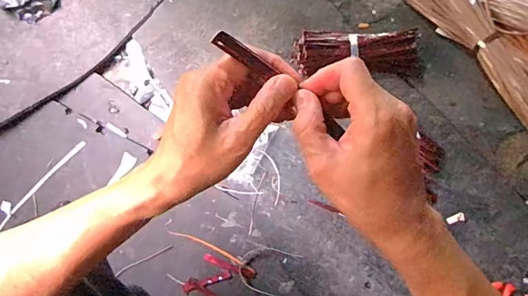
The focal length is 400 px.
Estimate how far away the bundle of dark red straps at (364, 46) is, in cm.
87.0
